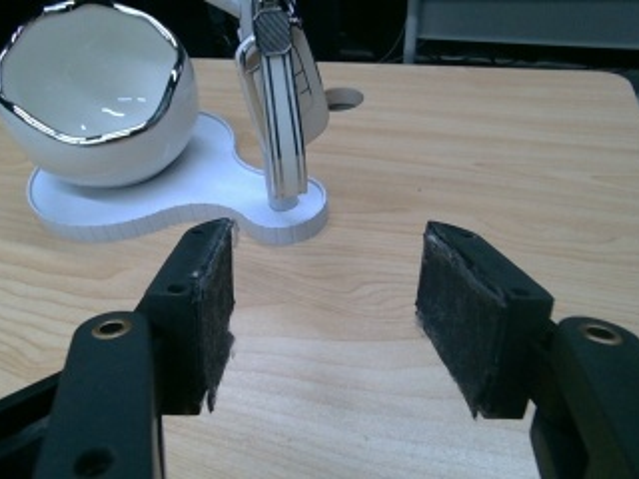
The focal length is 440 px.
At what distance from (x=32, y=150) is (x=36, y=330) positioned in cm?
11.5

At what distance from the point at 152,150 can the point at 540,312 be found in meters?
0.266

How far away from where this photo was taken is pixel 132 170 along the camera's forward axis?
0.285 metres

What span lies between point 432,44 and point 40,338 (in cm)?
207.9

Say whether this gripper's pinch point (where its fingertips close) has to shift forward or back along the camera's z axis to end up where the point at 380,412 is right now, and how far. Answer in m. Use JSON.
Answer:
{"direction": "forward", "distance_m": 0.085}

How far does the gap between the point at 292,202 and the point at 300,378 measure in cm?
11.7

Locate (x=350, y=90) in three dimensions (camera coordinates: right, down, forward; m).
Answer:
(0.030, -0.149, 0.438)

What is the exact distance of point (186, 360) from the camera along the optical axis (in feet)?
0.240

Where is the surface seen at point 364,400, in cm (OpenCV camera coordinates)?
(2.0, 7.4, 20.2)

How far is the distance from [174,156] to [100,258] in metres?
0.088

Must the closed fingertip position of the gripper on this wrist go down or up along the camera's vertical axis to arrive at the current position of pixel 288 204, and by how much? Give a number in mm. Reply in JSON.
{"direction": "up", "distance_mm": 29}

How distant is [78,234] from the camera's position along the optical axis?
292 millimetres

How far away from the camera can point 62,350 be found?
0.755ft

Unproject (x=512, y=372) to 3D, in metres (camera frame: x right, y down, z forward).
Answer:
(0.033, 0.023, 0.077)

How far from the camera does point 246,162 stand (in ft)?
1.150

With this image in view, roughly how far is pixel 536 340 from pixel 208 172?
28.3 cm

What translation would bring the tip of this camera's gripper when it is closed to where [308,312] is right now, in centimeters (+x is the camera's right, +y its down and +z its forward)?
(-0.8, 3.4, 12.7)

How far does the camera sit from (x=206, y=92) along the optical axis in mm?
456

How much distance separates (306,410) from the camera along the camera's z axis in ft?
0.657

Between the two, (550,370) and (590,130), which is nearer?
(550,370)

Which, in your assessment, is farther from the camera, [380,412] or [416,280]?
[416,280]

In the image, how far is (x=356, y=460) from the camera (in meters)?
0.183

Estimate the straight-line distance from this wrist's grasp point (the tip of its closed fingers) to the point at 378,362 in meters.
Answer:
0.120

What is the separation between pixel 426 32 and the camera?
1567 millimetres

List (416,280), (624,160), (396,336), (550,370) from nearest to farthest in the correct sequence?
(550,370) → (396,336) → (416,280) → (624,160)

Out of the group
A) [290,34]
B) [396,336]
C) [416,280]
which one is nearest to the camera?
[290,34]

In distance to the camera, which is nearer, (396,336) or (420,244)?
(396,336)
